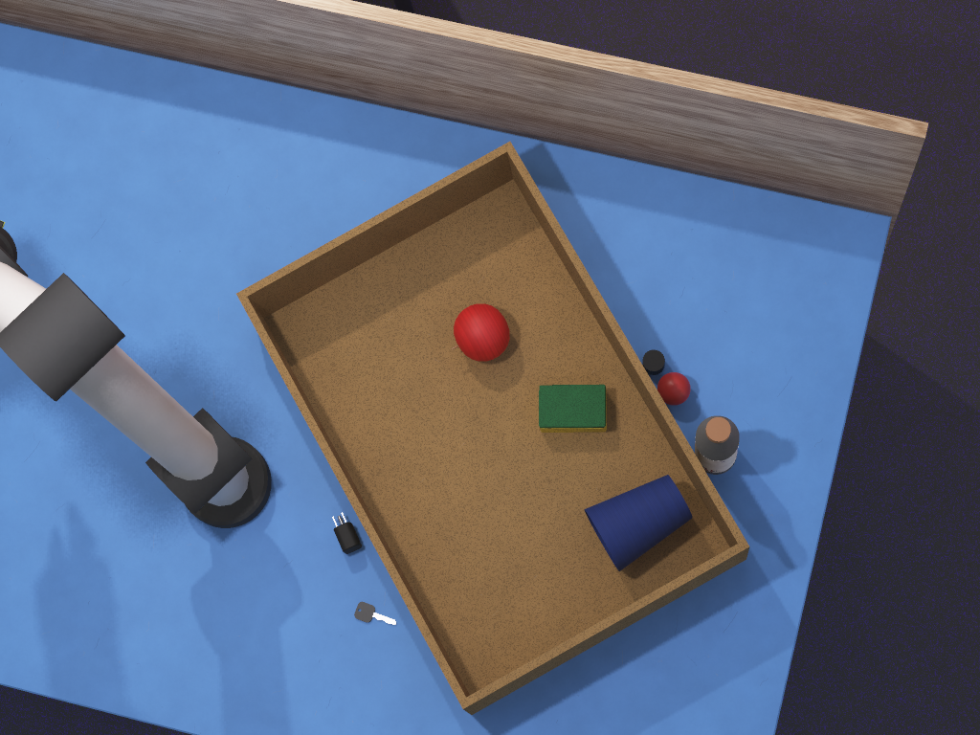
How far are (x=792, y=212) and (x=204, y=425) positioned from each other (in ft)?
2.698

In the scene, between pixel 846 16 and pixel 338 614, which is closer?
pixel 338 614

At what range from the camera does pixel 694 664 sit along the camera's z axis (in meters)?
2.757

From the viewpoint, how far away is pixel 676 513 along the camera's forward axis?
2.726 meters

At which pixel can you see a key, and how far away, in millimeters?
(370, 613), 2801 millimeters

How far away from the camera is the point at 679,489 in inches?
110.38

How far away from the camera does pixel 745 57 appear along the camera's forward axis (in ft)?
12.387

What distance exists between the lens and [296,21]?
279.7 centimetres

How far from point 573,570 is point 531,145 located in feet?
1.877

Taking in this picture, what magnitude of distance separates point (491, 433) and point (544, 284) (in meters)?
0.209

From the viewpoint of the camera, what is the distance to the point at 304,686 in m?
2.791

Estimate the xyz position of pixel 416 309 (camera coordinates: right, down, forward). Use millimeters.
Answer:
(-96, -76, 2883)

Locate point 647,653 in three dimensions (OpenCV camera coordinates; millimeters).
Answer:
(199, 361, 2765)

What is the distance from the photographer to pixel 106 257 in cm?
293.6

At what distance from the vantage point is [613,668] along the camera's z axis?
108.84 inches

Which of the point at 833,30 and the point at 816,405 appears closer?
the point at 816,405

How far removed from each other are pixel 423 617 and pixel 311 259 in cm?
47.7

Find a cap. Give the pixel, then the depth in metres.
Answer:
(654,362), 2.822 metres
